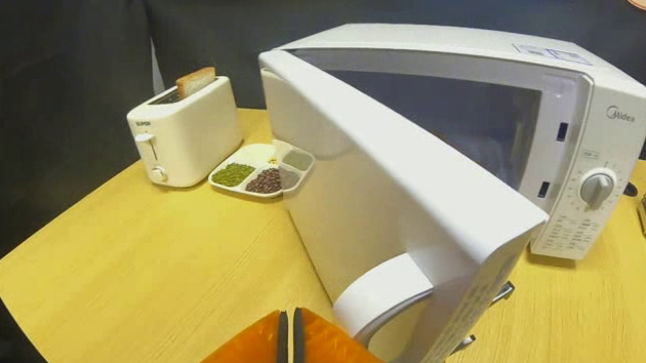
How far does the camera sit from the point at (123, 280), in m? About 0.364 meters.
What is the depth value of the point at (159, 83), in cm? Approximately 100.9 centimeters.
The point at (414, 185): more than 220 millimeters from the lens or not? no
